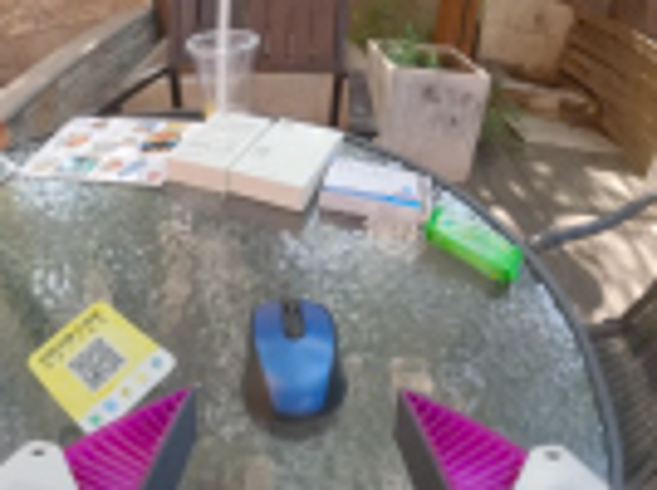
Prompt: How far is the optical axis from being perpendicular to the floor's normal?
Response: 42 deg.

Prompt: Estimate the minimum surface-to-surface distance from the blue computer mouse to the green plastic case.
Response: 13.9 centimetres.

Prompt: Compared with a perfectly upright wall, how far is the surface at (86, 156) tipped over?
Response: 89 deg.

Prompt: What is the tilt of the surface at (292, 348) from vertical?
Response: 86 deg.

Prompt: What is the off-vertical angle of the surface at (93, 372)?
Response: 89 deg.

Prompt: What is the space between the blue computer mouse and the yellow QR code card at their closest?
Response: 5.1 centimetres.

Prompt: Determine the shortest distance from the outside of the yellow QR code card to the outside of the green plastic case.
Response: 23.5 centimetres.

